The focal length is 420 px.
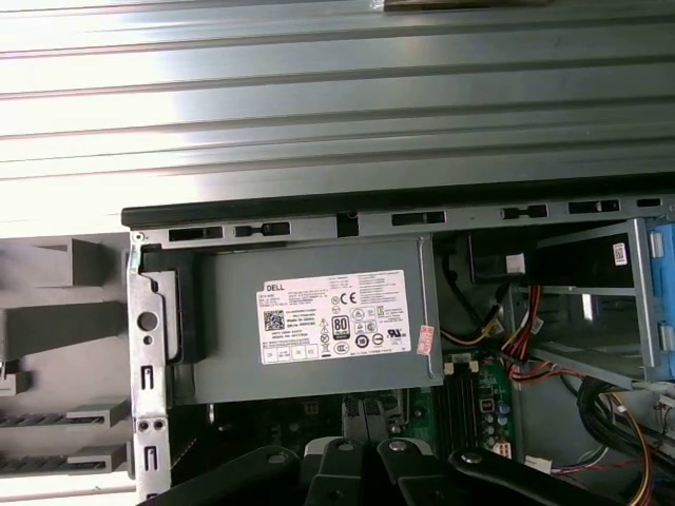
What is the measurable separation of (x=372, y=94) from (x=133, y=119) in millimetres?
223

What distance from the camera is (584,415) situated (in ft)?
1.056

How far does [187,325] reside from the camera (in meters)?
0.204

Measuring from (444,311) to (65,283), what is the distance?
1.026 feet

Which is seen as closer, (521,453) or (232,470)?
(232,470)

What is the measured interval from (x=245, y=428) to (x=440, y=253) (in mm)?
224

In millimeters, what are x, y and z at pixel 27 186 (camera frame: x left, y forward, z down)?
(283, 377, -67)

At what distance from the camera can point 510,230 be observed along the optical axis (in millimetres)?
217

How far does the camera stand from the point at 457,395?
348 mm

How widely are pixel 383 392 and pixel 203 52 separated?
1.139 feet

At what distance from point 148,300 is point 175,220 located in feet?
0.135

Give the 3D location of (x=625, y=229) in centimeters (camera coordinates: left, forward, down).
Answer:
(-15.9, 22.8, -1.6)

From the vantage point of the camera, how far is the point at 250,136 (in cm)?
38.3

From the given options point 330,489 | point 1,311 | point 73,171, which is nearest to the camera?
point 330,489

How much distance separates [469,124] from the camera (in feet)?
1.268

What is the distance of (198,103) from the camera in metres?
0.384

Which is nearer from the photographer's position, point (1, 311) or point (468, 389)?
point (1, 311)

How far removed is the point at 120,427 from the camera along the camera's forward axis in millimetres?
359

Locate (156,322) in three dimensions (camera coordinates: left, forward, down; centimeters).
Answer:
(8.8, 20.1, 3.1)

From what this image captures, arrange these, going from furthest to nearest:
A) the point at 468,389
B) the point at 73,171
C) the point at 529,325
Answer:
the point at 73,171 → the point at 468,389 → the point at 529,325

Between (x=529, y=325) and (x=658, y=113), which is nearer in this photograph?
(x=529, y=325)

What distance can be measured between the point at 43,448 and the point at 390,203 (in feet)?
1.216

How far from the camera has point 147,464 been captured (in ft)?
0.639
